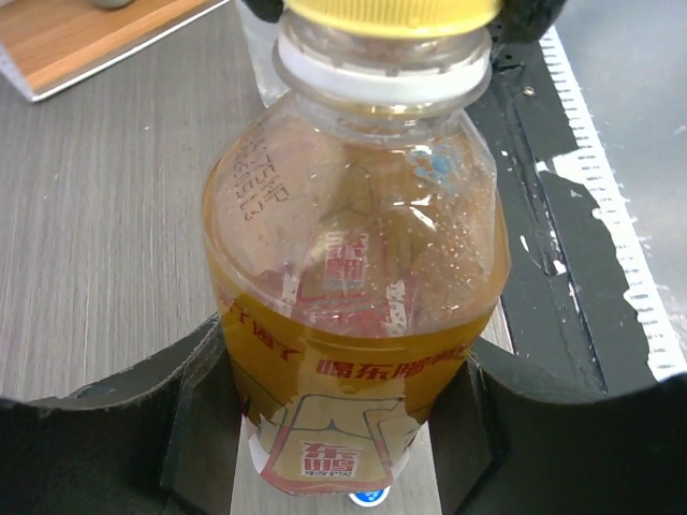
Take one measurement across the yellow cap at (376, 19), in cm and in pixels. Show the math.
Actual span ≈ 2.4 cm
Opposite edges: (308, 19), (491, 19)
Apparent span = 491 - 308 = 183 px
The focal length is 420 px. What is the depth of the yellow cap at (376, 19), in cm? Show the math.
Distance = focal length * actual span / apparent span = 420 * 2.4 / 183 = 5.5 cm
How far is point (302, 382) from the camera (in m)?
0.09
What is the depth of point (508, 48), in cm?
41.9
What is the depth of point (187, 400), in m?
0.08
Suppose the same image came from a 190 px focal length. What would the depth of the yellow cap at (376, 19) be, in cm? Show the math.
Distance = focal length * actual span / apparent span = 190 * 2.4 / 183 = 2.5 cm
